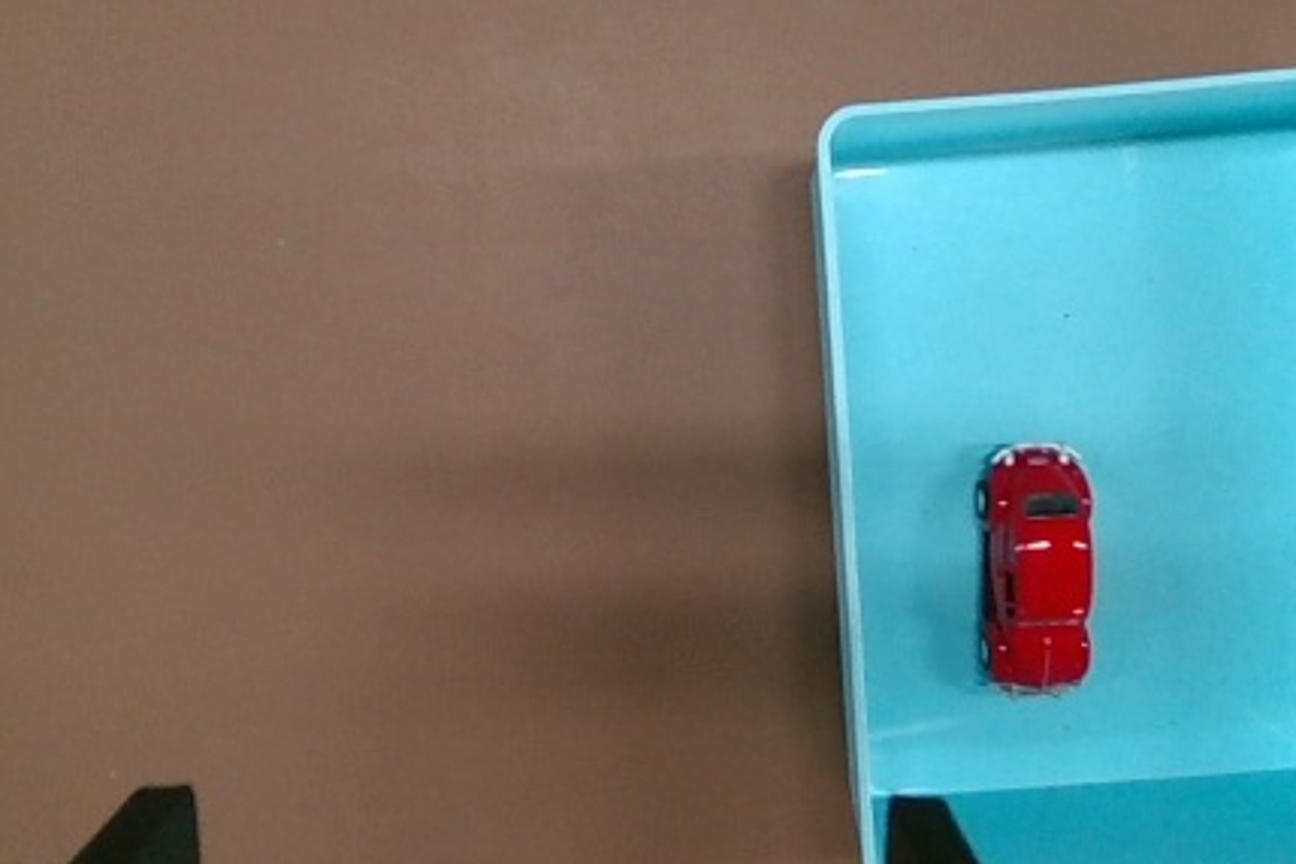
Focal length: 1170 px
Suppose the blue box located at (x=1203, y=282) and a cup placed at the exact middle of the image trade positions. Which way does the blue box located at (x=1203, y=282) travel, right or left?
Left.
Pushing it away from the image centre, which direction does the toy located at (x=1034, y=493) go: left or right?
Right.
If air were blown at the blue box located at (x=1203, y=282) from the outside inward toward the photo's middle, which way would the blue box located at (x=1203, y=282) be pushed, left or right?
Left.
